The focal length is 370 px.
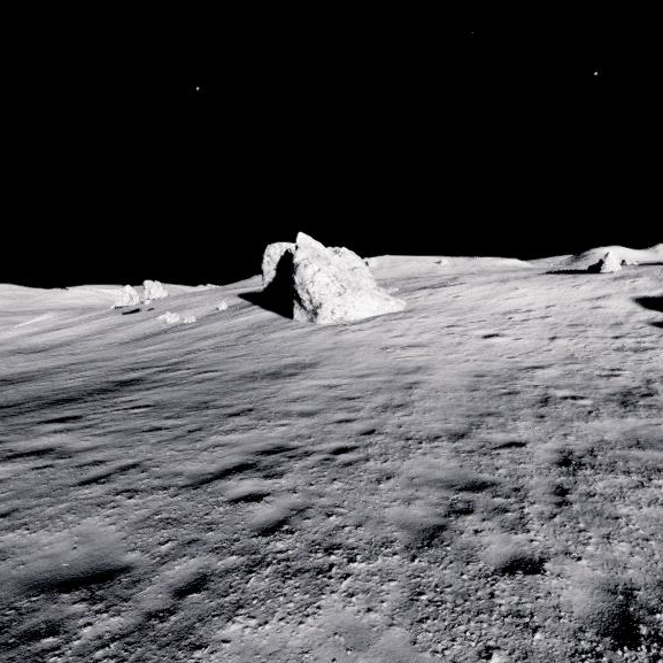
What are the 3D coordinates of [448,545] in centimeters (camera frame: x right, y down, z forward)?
(157, 286, 480)

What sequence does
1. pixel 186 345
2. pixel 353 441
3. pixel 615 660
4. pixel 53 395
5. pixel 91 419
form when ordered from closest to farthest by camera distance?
pixel 615 660, pixel 353 441, pixel 91 419, pixel 53 395, pixel 186 345

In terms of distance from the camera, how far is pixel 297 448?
8165mm

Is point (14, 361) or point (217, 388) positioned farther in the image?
point (14, 361)

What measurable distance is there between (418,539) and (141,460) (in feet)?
19.9

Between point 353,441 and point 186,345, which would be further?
point 186,345

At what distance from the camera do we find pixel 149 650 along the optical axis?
11.0ft

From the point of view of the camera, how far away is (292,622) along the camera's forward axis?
364 cm

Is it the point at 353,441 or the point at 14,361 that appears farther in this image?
the point at 14,361

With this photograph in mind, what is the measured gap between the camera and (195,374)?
1696 cm

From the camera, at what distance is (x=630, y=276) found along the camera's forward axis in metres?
29.4

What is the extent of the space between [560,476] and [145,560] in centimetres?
691

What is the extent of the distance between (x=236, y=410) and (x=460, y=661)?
890 cm

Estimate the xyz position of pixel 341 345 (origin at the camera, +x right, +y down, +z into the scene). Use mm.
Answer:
(604, 816, 20635)

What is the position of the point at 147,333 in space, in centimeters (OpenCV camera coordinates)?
(-2136, 36, 4308)

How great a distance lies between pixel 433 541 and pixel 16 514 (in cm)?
657

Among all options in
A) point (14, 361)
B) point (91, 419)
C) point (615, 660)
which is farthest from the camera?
point (14, 361)

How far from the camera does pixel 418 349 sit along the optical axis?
18271 mm

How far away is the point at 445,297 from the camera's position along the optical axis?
3104cm

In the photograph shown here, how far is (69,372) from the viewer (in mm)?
23253

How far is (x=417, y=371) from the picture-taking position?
48.1ft

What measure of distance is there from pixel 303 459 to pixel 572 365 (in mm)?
12521

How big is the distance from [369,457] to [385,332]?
613 inches
